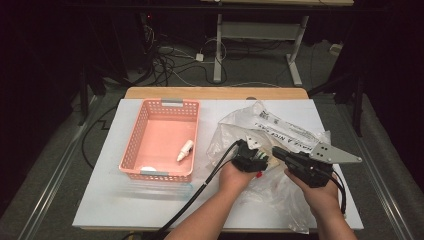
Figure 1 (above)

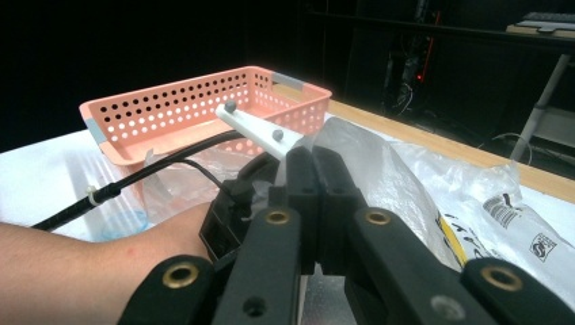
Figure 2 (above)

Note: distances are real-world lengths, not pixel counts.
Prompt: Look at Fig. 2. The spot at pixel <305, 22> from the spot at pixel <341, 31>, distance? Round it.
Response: ~19 cm.

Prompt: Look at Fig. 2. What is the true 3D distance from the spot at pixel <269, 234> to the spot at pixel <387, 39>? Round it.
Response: ~169 cm.

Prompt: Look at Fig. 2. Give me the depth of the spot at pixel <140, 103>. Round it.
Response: ~45 cm.

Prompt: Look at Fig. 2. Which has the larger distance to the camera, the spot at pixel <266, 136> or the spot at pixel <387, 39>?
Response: The spot at pixel <387, 39>.

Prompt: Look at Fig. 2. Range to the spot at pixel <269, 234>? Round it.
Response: ~7 cm.

